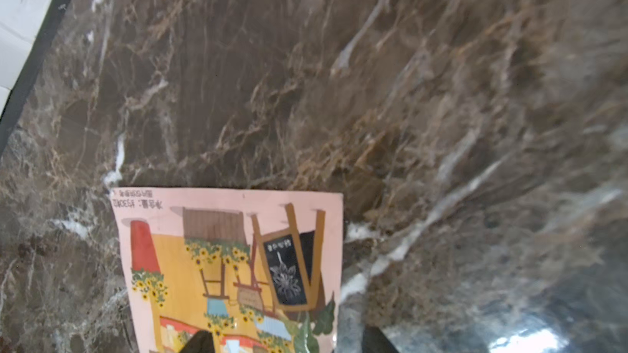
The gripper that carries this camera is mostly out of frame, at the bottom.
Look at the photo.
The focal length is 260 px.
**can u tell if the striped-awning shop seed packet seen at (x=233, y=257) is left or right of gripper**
Left.

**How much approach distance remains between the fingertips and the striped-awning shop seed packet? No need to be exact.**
About 1 inch.

